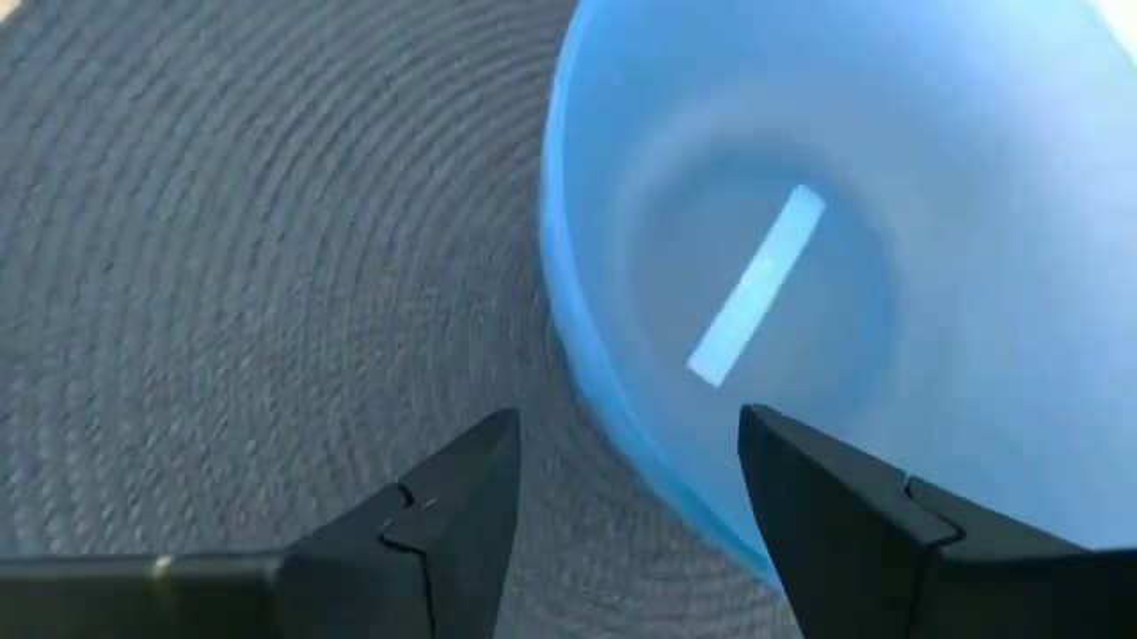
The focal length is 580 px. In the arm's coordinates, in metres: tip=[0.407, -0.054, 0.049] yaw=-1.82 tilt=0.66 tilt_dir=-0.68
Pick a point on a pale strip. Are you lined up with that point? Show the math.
Pale strip: at (763, 286)
Spot straight below the gripper: (558, 438)
Offset right in the picture ≈ 0.064 m
Offset up in the picture ≈ 0.046 m
Picture right, in the arm's axes = (cos(yaw), sin(yaw)) = (cos(-1.82), sin(-1.82)) = (-0.247, -0.969)
Picture up, in the arm's axes = (-sin(yaw), cos(yaw)) = (0.969, -0.247)
Move = offset right × picture right + offset up × picture up = 0.064 × (-0.247, -0.969) + 0.046 × (0.969, -0.247) = (0.029, -0.073) m
Target = tip + move = (0.407, -0.054) + (0.029, -0.073) = (0.436, -0.127) m
Length of the move = √(0.029² + (-0.073)²) = 0.079 m
Lined up (within 0.02 m)? 0.079 ≥ 0.02, so no
